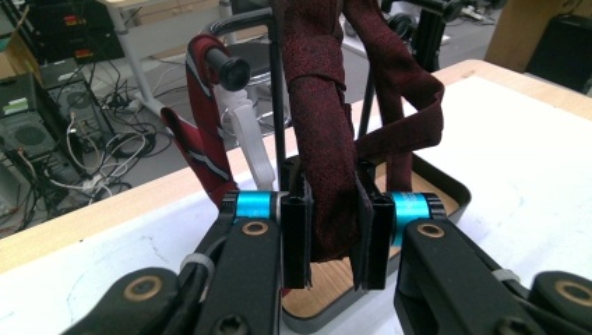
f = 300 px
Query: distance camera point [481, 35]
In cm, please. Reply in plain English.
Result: 237.8 cm, roughly.
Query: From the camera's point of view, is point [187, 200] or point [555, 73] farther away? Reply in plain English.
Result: Point [555, 73] is further away.
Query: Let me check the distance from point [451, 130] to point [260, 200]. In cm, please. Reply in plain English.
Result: I'd say 37.5 cm.
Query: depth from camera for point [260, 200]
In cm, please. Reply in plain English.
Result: It's roughly 8.7 cm from the lens.
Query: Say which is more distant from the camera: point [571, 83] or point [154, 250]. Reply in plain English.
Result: It would be point [571, 83].
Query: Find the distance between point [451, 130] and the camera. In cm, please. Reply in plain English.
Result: It's about 39.1 cm away.
